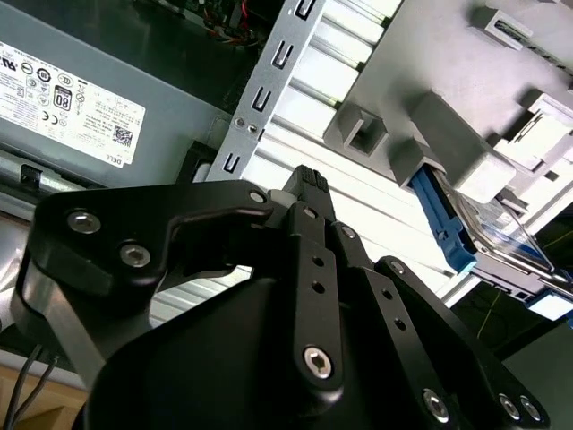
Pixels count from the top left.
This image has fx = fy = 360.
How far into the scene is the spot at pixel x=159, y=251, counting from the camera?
Approximately 7.6 centimetres.

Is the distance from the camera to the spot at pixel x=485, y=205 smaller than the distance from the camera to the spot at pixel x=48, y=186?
No.

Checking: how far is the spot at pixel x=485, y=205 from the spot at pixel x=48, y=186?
Approximately 33.0 centimetres.

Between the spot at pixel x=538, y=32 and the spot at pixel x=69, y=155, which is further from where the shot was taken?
The spot at pixel x=538, y=32.

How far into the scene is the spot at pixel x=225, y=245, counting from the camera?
Approximately 10.9 centimetres.

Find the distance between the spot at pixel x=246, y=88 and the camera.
Approximately 16.3 centimetres.

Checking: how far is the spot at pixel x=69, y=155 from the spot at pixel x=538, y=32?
Approximately 35.9 centimetres.

